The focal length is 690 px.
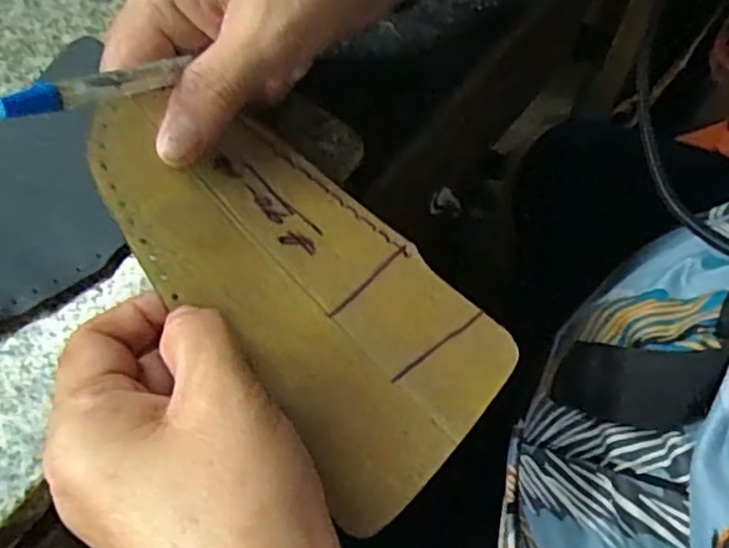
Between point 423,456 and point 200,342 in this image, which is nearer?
point 200,342

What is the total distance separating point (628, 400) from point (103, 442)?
0.669ft

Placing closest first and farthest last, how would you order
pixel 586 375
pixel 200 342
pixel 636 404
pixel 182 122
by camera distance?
pixel 200 342 < pixel 182 122 < pixel 636 404 < pixel 586 375

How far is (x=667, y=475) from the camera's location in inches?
10.92

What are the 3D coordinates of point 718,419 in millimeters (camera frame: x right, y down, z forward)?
(118, 48, 231)

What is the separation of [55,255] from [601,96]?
0.880 metres

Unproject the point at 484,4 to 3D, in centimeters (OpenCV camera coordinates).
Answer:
(5.7, -12.8, 33.1)

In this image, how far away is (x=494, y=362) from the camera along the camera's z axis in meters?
0.258

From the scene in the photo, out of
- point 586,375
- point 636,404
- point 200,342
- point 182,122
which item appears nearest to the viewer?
point 200,342

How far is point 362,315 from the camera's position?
0.249m

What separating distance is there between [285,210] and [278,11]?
0.222 feet

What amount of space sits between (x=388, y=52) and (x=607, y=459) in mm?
202

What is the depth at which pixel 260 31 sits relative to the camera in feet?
0.734

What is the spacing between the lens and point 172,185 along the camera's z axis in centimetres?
23.7

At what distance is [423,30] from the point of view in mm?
322

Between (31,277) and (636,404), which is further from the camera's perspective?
(636,404)

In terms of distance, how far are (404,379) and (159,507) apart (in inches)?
4.00

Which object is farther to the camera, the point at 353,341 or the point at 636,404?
the point at 636,404

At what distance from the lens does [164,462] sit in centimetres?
17.6

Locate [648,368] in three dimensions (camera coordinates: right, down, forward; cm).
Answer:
(11.1, 3.7, 27.1)

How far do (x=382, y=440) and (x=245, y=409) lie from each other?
0.069m

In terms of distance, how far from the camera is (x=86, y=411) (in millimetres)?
185

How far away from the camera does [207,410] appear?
18.4 centimetres
